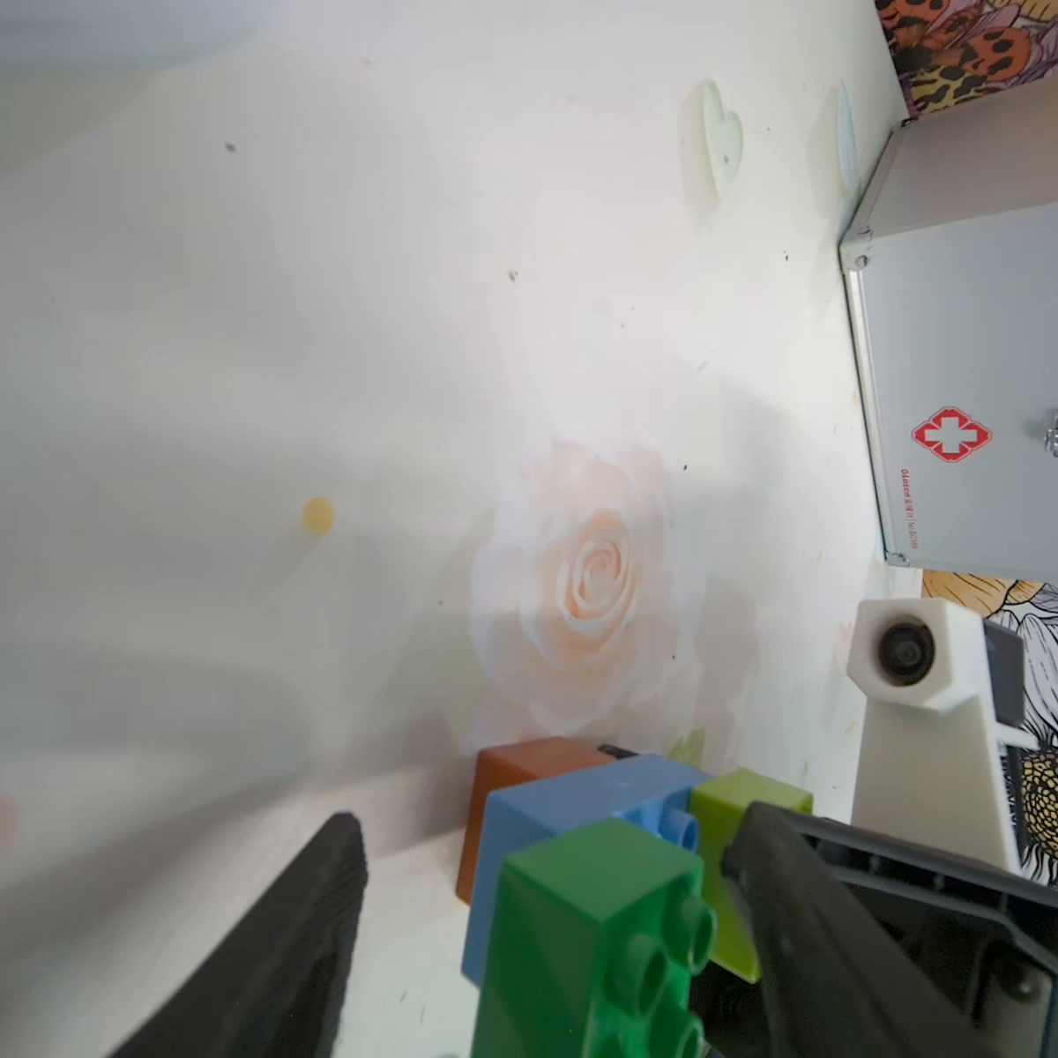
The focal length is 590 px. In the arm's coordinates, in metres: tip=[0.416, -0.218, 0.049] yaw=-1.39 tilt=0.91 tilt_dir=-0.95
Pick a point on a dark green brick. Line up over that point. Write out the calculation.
Dark green brick: pixel (593, 915)
Going straight down, the gripper lands at: (403, 754)
Error right in the image ≈ -0.009 m, ignoring height (the point only appears right of the landing spot because of the viewpoint)
Error up in the image ≈ 0.002 m
Image right, in the arm's axes = (cos(yaw), sin(yaw)) = (cos(-1.39), sin(-1.39)) = (0.180, -0.984)
Image up, in the arm's axes = (-sin(yaw), cos(yaw)) = (0.984, 0.180)
Move = error right × image right + error up × image up = -0.009 × (0.180, -0.984) + 0.002 × (0.984, 0.180) = (0.000, 0.009) m
New position = tip + move = (0.416, -0.218) + (0.000, 0.009) = (0.416, -0.209) m
Length of the move = √(0.000² + 0.009²) = 0.009 m
Lined up already (within 0.02 m)? 0.009 < 0.02, so yes
